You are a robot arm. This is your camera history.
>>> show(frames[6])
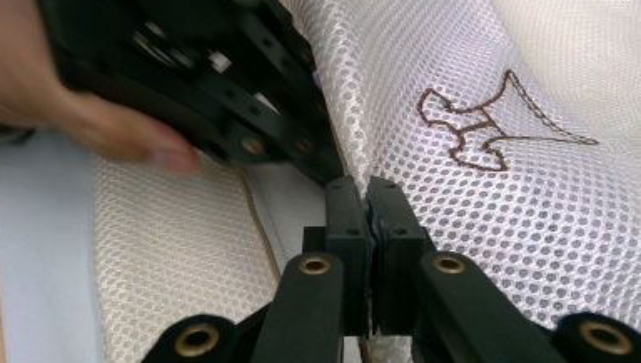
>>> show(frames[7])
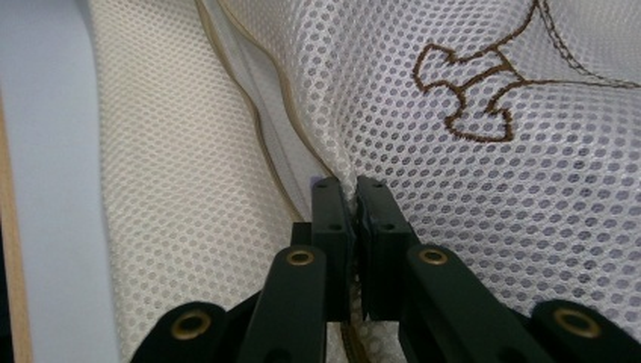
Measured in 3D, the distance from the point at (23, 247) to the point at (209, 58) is 122mm.
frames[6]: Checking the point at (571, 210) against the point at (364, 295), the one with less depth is the point at (364, 295).
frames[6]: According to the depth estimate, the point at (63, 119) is 116mm from the camera.
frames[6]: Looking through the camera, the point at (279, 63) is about 143mm away.
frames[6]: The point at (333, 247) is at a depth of 74mm.
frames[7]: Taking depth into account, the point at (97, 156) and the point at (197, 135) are 48mm apart.
